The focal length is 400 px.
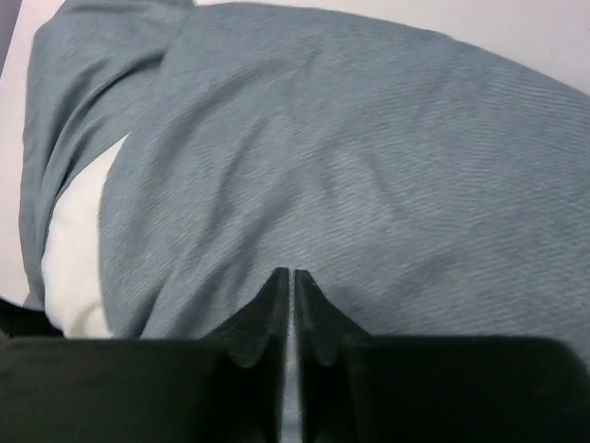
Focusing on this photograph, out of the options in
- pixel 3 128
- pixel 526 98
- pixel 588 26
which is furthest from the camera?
pixel 3 128

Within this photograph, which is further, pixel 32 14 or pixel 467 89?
pixel 32 14

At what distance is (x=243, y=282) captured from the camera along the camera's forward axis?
0.232 metres

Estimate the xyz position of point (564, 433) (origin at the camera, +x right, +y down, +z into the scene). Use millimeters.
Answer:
(20, 15, 29)

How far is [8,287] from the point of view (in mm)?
534

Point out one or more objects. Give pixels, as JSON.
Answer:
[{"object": "pillowcase", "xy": [374, 132]}, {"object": "pillow", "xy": [73, 252]}]

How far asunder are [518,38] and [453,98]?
0.213 metres

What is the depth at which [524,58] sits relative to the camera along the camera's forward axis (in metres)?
0.359

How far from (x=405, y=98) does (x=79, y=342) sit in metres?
0.225

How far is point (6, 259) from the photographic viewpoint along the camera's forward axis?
0.547 m

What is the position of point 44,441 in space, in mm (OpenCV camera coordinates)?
(-18, 16, 29)

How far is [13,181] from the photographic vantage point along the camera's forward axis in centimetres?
57.6

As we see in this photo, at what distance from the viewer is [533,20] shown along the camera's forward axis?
363mm

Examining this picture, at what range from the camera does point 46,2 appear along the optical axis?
0.639 metres

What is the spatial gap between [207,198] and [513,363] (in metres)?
0.224

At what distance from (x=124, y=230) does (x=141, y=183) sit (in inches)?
1.27

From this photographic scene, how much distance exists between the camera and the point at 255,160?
243 millimetres

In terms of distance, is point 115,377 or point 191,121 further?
point 191,121
